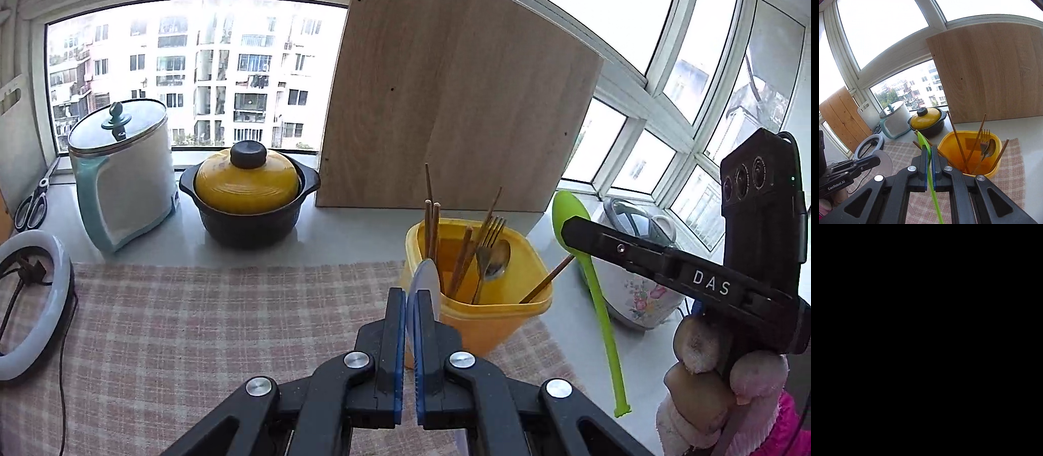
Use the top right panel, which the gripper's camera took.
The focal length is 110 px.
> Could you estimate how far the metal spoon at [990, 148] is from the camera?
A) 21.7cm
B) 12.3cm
A
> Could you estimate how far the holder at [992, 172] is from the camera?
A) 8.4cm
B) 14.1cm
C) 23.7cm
B
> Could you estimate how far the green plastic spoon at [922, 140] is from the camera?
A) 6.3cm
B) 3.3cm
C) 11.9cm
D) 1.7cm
C
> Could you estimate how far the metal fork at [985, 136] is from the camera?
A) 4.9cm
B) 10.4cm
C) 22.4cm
C
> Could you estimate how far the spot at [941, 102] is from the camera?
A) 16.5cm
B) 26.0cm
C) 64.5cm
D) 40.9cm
C
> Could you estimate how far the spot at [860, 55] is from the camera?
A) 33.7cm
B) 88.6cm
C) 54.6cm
C
